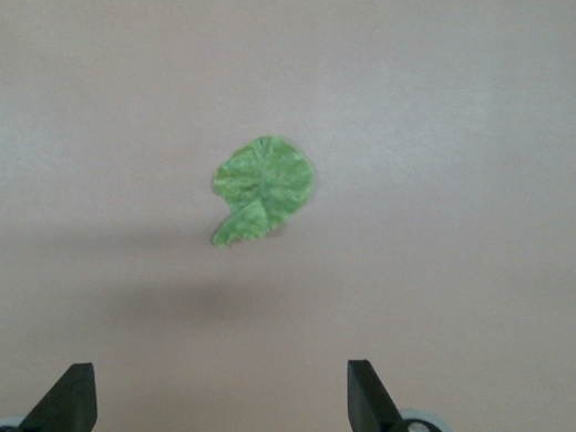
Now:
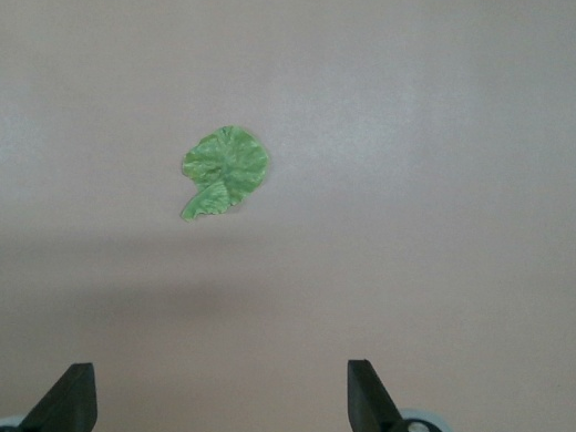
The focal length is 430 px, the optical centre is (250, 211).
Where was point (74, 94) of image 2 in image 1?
[90, 102]
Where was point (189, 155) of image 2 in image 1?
[221, 170]
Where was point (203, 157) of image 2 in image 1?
[237, 173]
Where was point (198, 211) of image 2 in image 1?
[232, 235]
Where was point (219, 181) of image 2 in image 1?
[256, 200]
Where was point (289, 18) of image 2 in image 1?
[337, 7]
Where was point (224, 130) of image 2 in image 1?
[261, 140]
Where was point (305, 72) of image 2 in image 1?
[356, 71]
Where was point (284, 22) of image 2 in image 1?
[331, 13]
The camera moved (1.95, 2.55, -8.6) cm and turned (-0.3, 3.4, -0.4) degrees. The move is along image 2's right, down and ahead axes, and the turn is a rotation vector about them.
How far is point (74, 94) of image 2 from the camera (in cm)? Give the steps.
Same point in image 1: (90, 102)
Lens distortion: small
Corrected for the turn = (90, 102) rotated by (0.3, -3.4, 0.4) degrees = (61, 96)
Shift in x = 61 - 74 = -13 px
Pixels from centre = 61 - 250 = -189 px
Depth = (focal length · move right - pixels from centre · move ahead) / shift = (430 · 1.95 - (-189) · (-8.6)) / (-13) = (838.5 - 1625.4) / (-13) = -786.9 / (-13) = 60.5 cm
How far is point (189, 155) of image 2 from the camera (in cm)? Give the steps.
Same point in image 1: (221, 170)
Lens distortion: small
Corrected for the turn = (221, 170) rotated by (0.3, -3.4, 0.4) degrees = (196, 167)
Shift in y = 167 - 155 = 12 px
Pixels from centre = 167 - 211 = -44 px
Depth = (focal length · move down - pixels from centre · move ahead) / shift = (430 · 2.55 - (-44) · (-8.6)) / 12 = (1096.5 - 378.4) / 12 = 718.1 / 12 = 59.8 cm
